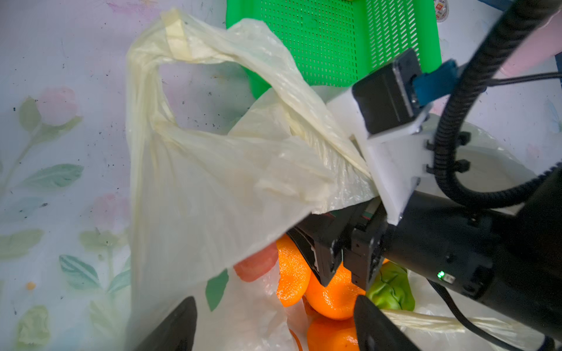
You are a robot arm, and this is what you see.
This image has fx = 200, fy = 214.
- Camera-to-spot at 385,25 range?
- 31.1cm
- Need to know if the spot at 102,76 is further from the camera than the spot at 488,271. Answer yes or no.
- yes
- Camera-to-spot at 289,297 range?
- 18.9cm
